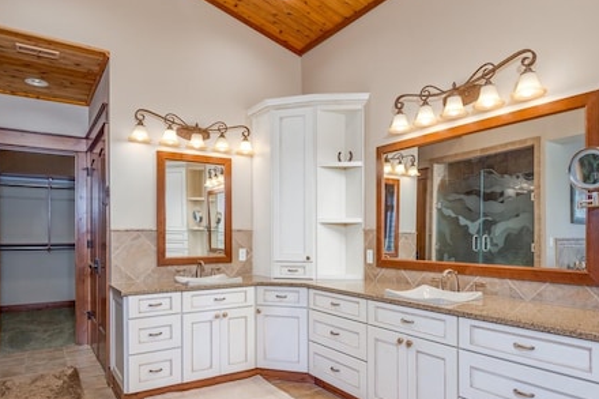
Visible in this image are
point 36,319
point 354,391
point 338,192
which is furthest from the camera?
point 36,319

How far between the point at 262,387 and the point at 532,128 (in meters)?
2.73

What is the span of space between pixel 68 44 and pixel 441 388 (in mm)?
3716

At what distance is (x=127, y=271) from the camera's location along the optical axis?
350 centimetres

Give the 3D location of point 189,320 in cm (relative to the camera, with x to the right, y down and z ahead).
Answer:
(-86, 97, 323)

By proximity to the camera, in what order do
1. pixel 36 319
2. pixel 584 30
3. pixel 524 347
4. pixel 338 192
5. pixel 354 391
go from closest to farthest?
pixel 524 347 < pixel 584 30 < pixel 354 391 < pixel 338 192 < pixel 36 319

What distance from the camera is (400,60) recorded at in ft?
11.4

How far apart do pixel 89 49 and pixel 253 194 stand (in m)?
1.82

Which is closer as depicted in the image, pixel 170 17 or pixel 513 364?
pixel 513 364

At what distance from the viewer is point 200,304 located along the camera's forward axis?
10.7 feet

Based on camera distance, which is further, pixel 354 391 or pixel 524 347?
pixel 354 391

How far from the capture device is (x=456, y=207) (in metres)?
2.95

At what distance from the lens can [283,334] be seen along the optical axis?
135 inches

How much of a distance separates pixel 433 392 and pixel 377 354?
48 centimetres

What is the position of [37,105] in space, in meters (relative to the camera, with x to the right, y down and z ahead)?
(-2.86, -1.01, 4.70)

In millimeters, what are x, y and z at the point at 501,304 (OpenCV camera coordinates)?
(1202, 625, 2360)

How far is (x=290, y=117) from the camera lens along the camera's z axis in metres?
3.86

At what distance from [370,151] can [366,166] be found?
138 mm

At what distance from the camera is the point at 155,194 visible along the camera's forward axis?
3678 mm

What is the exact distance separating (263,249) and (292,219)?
43cm

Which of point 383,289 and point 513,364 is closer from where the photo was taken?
point 513,364

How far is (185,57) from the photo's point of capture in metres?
3.96

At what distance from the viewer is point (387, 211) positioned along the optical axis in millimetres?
3507
